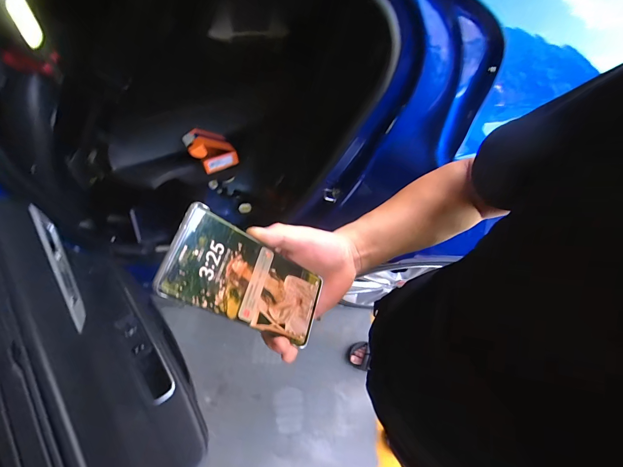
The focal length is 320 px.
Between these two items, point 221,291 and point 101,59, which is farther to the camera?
point 101,59

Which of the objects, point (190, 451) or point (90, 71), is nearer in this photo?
point (190, 451)

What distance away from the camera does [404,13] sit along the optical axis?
1.827 feet

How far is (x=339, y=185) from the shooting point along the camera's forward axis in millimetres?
906

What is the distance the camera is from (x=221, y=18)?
1.326m

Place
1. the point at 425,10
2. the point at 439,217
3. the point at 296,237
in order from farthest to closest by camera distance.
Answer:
the point at 425,10
the point at 439,217
the point at 296,237

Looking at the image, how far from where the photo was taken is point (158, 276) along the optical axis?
9.06 inches

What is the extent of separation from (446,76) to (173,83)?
1.121 metres

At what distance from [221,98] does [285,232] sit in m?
1.245

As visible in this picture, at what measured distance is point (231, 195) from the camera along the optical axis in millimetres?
1233

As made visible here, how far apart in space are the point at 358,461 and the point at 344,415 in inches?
6.49

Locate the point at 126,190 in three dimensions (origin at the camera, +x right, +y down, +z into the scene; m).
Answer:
(-0.800, -0.188, 1.365)

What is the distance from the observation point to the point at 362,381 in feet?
4.453

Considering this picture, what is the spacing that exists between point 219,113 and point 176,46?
0.927ft

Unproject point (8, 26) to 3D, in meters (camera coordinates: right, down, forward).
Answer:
(-0.638, -0.436, 0.664)

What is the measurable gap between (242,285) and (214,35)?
4.962 feet

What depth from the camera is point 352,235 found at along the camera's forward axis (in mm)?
376

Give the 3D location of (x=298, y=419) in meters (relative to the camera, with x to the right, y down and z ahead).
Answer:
(-0.053, 0.759, 1.288)

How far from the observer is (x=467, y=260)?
1.268ft

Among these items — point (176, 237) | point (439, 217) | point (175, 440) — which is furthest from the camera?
point (175, 440)

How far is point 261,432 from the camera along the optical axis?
1259 millimetres

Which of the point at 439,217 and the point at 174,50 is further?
the point at 174,50

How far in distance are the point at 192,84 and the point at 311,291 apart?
1321mm
